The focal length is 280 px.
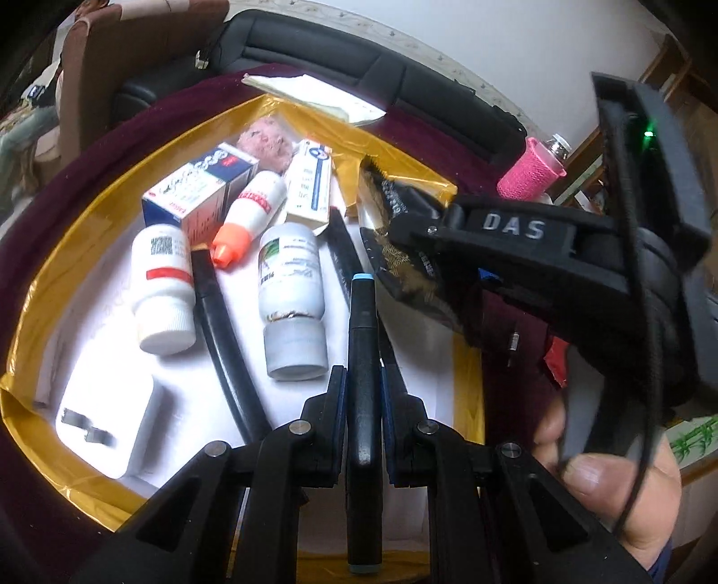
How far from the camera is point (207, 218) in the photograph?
0.13m

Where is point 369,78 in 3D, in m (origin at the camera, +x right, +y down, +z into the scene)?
(0.042, -1.026, 0.944)

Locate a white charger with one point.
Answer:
(112, 427)

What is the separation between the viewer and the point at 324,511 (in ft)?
0.33

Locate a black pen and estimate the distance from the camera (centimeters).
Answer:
(361, 333), 12.7 centimeters

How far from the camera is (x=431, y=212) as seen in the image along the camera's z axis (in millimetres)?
135

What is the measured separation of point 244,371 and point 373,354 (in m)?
0.06

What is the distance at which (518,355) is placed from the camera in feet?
0.75

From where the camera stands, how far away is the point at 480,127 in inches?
43.84

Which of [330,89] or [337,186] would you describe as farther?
[330,89]

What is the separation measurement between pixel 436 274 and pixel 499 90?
1.70m

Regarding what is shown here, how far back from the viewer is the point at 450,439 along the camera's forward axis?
7.0cm

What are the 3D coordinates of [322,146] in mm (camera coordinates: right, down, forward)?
(-35, -146, 224)

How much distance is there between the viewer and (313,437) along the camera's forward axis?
0.246 ft

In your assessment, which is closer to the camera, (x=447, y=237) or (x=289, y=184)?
(x=447, y=237)

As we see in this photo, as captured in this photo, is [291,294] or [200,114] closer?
[291,294]

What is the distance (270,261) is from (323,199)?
3.19 inches

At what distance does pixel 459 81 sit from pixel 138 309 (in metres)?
1.69

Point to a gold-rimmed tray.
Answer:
(41,288)

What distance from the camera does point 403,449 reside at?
7.0cm
